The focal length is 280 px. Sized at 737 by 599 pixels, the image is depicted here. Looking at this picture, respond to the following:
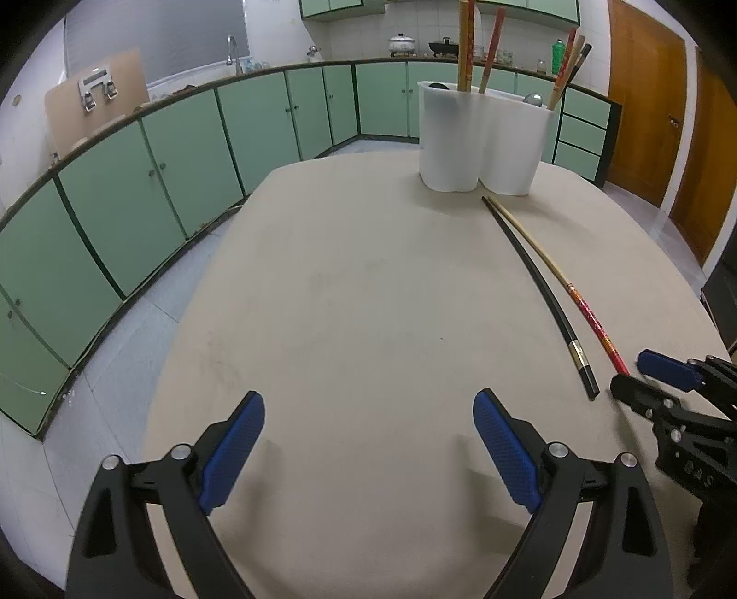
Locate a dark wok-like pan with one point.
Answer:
(443,46)

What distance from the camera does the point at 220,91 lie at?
0.929 metres

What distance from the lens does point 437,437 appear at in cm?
12.7

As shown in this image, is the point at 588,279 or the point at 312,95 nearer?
the point at 588,279

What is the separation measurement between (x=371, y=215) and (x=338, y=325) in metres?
0.134

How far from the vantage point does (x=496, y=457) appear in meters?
0.084

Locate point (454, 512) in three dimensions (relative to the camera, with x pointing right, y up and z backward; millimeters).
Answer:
(40, -91, -101)

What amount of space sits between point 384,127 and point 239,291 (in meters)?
2.410

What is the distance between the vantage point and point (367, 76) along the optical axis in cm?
169.7

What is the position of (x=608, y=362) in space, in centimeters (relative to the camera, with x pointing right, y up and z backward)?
(16.5, -3.4, -13.9)

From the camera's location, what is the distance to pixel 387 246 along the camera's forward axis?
0.228 m

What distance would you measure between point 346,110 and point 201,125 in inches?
52.32

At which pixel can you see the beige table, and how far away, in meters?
[369,299], 0.190 meters

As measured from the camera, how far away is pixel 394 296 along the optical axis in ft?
0.624

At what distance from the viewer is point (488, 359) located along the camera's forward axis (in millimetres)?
153

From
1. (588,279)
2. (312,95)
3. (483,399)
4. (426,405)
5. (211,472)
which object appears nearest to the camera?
(211,472)

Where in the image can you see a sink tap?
(233, 53)

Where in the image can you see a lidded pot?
(402, 44)

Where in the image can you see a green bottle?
[558,55]

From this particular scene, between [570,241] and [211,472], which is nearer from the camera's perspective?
[211,472]

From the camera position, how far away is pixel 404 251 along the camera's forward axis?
222mm

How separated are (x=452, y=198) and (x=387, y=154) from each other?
16.6 centimetres
